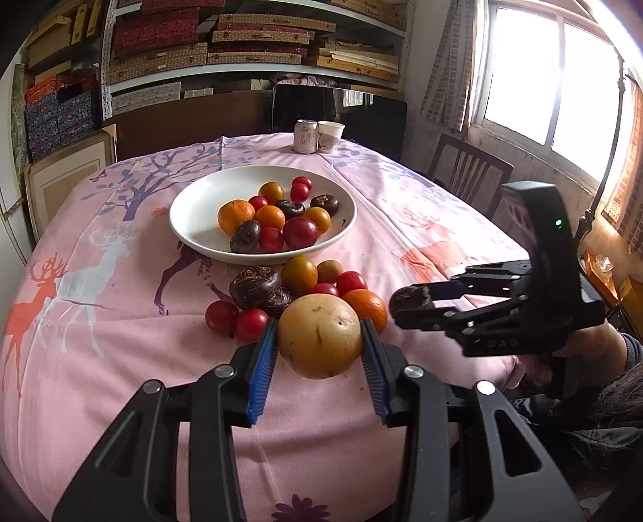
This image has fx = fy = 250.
> How far does the spot at pixel x=347, y=307 lie from the point of view of this shot?
11.9 cm
> camera to the spot at pixel x=272, y=251 distance pls
26.7 cm
> Compute the norm of the vector from the spot at pixel x=272, y=251 to the spot at pixel x=200, y=92.
128.8 cm
> Which is closest to the camera between the spot at pixel x=435, y=236 and the spot at pixel x=347, y=159?
the spot at pixel x=435, y=236
> Quick one: depth of the spot at pixel x=456, y=318?
15.0 cm
